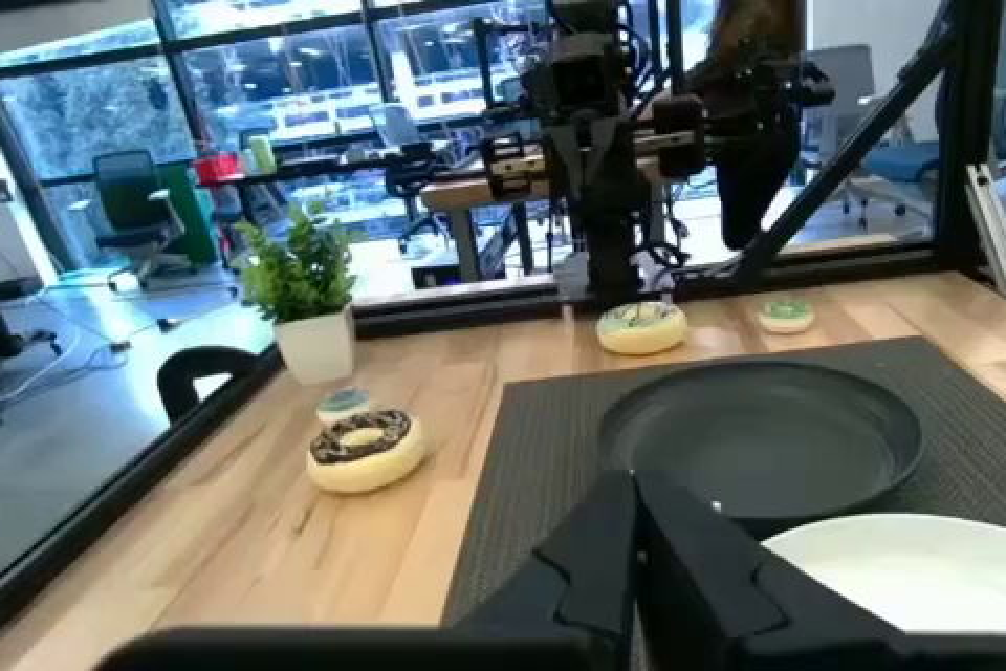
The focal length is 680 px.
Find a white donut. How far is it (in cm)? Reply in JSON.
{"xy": [642, 328], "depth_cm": 61.9}
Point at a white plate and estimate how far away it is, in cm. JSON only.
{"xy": [950, 575], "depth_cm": 30.5}
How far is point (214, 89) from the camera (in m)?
3.765
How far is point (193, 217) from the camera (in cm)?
410.5
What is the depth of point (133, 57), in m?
3.779
